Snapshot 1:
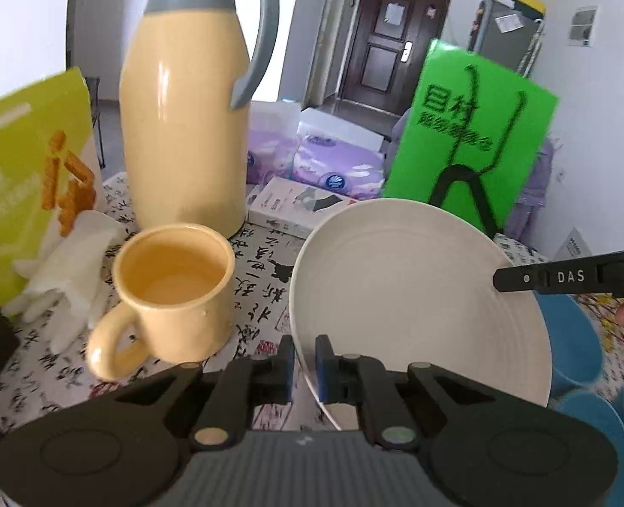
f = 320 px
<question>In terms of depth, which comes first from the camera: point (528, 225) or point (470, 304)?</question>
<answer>point (470, 304)</answer>
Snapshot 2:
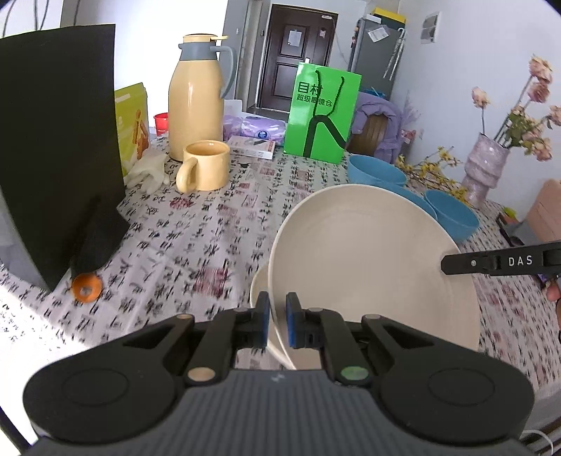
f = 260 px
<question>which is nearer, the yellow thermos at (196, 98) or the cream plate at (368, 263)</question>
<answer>the cream plate</answer>
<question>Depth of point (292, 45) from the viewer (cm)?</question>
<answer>about 387 centimeters</answer>
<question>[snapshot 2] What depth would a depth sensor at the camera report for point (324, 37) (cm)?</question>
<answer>about 368 centimeters</answer>
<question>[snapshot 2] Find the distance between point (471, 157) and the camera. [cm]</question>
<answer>about 66 centimeters</answer>
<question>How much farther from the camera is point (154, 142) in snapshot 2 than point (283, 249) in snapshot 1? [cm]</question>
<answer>31 centimeters</answer>
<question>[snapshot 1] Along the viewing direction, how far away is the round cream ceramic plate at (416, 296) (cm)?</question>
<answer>about 22 centimeters</answer>
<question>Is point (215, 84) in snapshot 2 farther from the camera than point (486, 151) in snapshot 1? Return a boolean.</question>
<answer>true</answer>
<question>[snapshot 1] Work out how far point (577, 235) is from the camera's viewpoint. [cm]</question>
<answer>about 114 centimeters</answer>
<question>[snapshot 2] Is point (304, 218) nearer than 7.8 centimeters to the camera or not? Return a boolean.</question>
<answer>false</answer>
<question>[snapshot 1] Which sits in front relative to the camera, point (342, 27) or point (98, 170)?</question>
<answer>point (98, 170)</answer>
